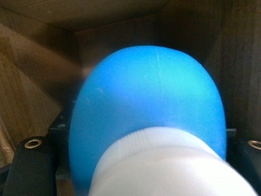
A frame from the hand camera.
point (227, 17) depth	8 centimeters.
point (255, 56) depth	7 centimeters.
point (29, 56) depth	9 centimeters.
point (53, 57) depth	12 centimeters.
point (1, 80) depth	7 centimeters.
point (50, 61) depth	12 centimeters.
